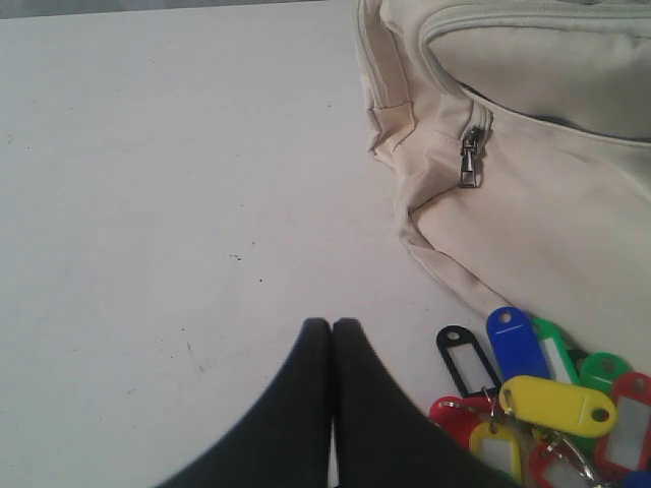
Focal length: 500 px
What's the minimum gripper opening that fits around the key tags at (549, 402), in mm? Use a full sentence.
The key tags at (549, 402) is approximately 21 mm in width.

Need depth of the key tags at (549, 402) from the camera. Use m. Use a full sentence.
The estimated depth of the key tags at (549, 402) from the camera is 0.22 m.

